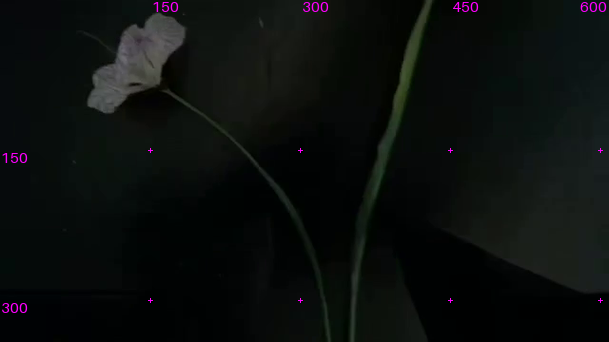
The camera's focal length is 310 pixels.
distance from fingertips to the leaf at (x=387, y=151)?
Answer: 31 mm
